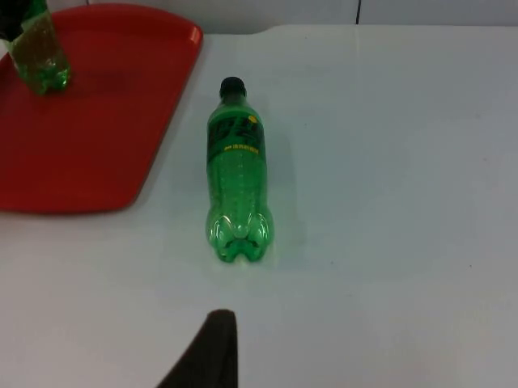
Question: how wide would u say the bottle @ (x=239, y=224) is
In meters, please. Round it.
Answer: 0.06 m

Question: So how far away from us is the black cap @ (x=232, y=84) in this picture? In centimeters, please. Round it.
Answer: 57 cm

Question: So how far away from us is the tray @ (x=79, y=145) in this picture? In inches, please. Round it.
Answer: 22 in

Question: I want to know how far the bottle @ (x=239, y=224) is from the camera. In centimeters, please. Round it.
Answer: 44 cm

